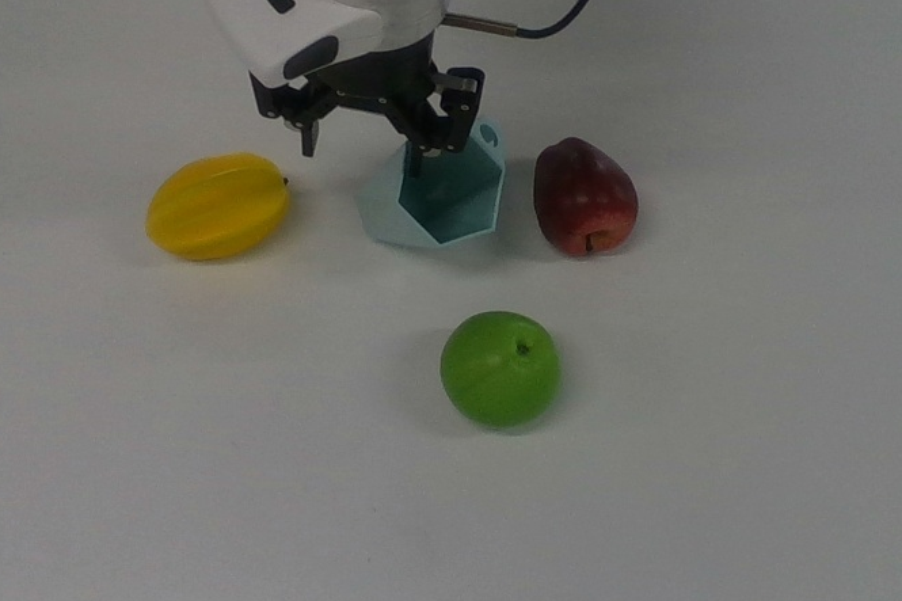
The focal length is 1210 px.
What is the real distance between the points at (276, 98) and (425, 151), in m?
0.101
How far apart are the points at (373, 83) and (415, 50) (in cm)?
3.1
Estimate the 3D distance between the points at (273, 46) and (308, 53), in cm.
1.8
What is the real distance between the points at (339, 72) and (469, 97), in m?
0.090
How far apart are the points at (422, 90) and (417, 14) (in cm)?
10.0
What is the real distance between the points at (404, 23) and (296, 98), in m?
0.168
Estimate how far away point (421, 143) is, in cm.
77.3
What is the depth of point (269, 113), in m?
0.768
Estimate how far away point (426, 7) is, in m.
0.625
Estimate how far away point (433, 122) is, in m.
0.778
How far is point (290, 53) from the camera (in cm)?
60.6
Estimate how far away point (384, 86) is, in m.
0.686
